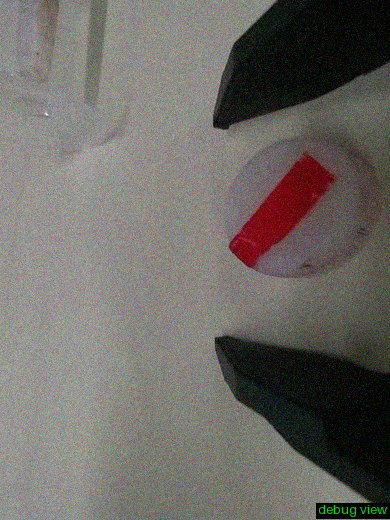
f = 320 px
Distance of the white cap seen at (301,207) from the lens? Maybe 79 millimeters.
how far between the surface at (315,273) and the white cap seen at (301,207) Approximately 18 millimeters.
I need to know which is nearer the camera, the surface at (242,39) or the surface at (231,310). The surface at (242,39) sits closer.
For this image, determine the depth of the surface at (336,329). Close to 87 millimeters.
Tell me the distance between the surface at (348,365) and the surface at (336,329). It's about 17 millimeters.
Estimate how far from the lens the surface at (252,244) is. About 84 millimeters from the camera.
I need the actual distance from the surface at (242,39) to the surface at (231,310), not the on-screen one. Roughly 75 millimeters.
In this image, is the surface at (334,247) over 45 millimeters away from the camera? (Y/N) Y
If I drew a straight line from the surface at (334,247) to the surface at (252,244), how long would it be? 20 millimeters or so.
